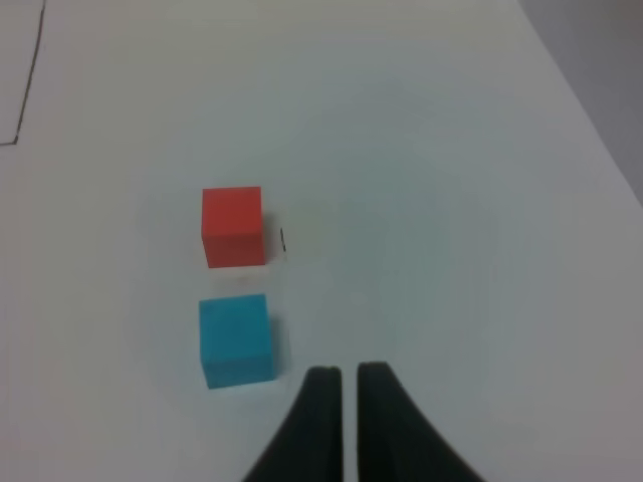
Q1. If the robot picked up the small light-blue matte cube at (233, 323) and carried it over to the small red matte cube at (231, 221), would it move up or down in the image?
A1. up

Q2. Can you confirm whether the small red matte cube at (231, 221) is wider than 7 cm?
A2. no

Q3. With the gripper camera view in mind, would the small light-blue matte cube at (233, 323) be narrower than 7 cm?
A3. yes

